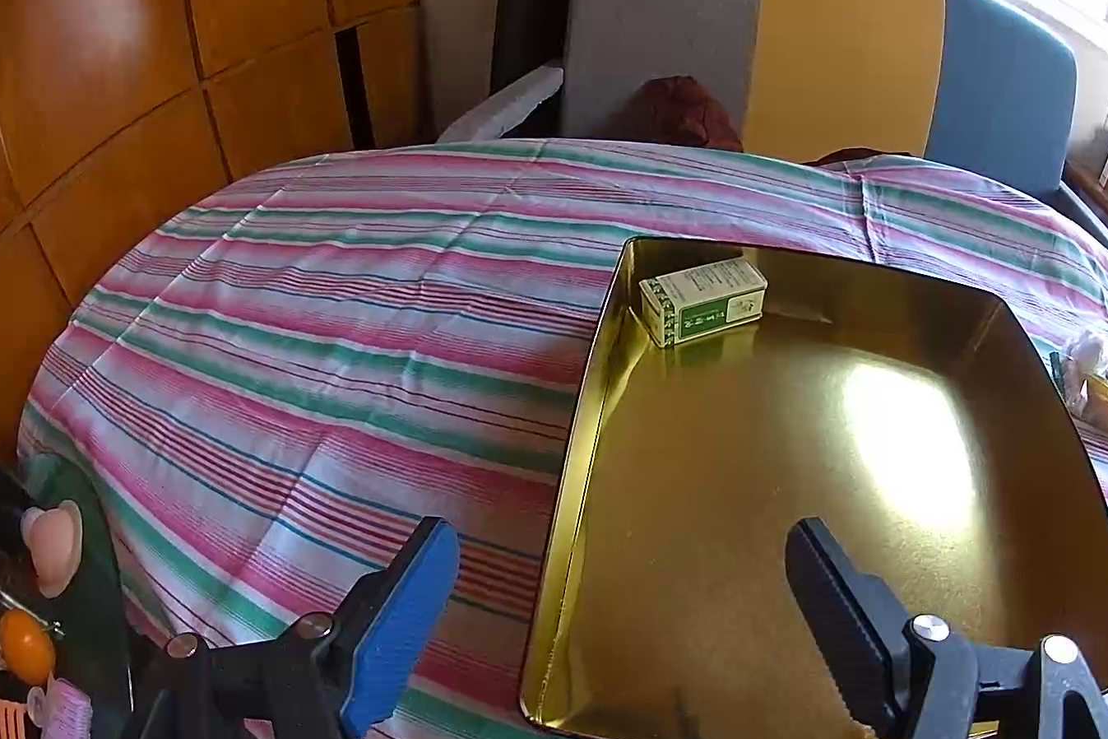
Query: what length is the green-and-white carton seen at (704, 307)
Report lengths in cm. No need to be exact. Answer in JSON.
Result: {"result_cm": 8}
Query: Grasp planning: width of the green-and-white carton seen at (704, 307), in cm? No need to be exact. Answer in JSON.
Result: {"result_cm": 4}
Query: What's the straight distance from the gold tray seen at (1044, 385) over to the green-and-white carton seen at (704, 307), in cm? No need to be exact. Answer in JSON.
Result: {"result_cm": 22}
